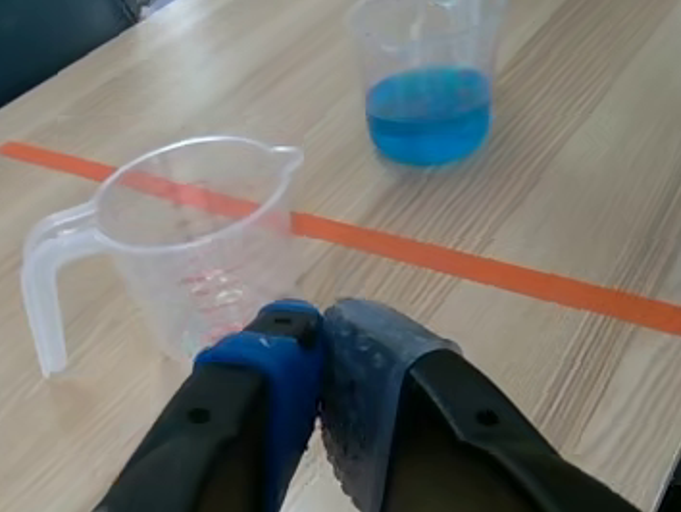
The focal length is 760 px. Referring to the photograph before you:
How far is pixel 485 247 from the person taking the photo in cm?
42.4

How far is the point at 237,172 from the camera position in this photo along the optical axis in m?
0.375

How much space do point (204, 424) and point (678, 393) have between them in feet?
0.954

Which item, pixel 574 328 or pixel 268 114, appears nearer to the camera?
pixel 574 328

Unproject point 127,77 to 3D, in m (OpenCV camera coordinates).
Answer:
(-0.193, -0.160, 0.687)

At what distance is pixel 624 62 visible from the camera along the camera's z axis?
22.71 inches

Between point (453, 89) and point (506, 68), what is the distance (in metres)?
0.156

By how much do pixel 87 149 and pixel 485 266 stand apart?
0.336 metres

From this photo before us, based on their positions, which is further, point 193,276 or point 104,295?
point 104,295

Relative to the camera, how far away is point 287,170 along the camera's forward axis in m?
0.341

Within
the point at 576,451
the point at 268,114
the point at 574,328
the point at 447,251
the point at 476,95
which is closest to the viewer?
the point at 576,451

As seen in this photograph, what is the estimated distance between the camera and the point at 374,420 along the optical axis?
0.110m

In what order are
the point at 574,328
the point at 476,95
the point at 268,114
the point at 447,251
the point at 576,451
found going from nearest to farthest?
the point at 576,451
the point at 574,328
the point at 447,251
the point at 476,95
the point at 268,114

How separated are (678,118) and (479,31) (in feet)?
0.491

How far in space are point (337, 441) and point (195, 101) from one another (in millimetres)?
538

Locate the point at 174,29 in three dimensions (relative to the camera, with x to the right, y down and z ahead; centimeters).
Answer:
(-16.6, -22.3, 76.3)

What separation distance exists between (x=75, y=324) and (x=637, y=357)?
28.7cm

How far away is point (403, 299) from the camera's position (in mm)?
398

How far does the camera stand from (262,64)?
665mm

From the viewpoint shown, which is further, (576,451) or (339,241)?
(339,241)

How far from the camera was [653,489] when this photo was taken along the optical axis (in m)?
0.292

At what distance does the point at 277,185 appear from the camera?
0.357m

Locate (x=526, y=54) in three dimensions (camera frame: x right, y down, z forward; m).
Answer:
(0.137, -0.149, 0.608)
